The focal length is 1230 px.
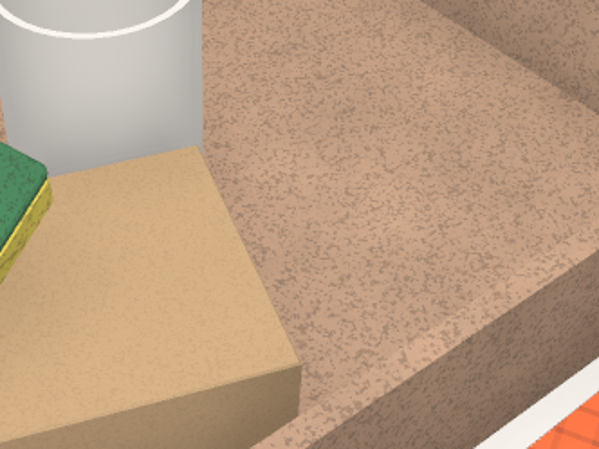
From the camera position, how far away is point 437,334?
1.251 ft

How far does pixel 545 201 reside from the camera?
0.528 m

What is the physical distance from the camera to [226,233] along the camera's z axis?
44.2 cm

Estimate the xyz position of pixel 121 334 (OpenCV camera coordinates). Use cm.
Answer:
(-5.9, 3.7, 40.7)

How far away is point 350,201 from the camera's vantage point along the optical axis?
52.2 centimetres

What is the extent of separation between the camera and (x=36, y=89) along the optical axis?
0.448 metres

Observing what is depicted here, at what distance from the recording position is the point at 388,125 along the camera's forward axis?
0.557 m

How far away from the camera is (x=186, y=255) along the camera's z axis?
1.422 ft

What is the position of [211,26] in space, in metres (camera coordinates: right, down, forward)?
(-0.043, -0.098, 0.604)

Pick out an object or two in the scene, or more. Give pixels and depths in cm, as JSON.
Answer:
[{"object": "mug", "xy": [96, 74], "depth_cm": 43.8}, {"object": "box", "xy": [101, 354], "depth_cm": 40.1}]

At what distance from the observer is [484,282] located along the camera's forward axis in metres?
0.494
